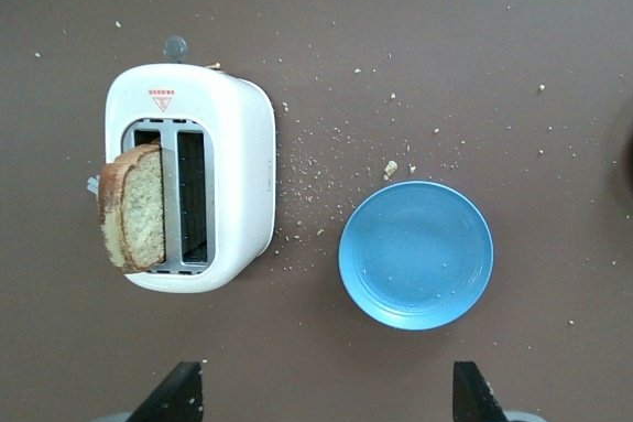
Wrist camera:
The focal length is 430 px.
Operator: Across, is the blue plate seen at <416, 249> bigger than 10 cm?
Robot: Yes
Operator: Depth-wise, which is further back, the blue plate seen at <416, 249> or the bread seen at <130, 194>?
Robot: blue plate
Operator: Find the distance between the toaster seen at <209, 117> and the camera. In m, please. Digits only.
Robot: 0.389
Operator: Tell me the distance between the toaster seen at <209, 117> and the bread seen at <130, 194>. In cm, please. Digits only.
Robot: 9.7
